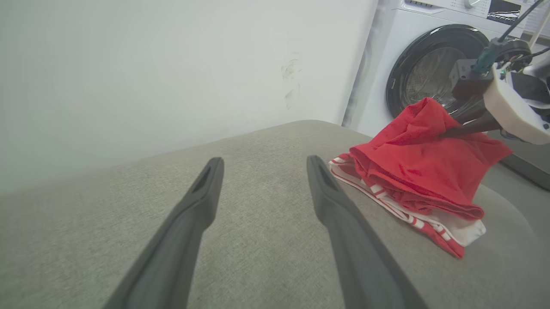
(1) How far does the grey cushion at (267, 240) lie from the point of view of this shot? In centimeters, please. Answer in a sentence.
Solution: The grey cushion at (267, 240) lies at roughly 20 centimeters from the camera.
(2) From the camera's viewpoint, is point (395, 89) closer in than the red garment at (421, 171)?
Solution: No
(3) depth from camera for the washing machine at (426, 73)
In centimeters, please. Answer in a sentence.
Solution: From the viewpoint of this photo, the washing machine at (426, 73) is 92 centimeters away.
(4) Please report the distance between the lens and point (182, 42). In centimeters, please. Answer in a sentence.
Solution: Point (182, 42) sits 46 centimeters from the camera.
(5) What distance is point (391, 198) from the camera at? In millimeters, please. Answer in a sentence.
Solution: Along the camera's viewing axis, point (391, 198) is 278 millimeters out.
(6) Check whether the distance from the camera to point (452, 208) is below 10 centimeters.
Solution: No
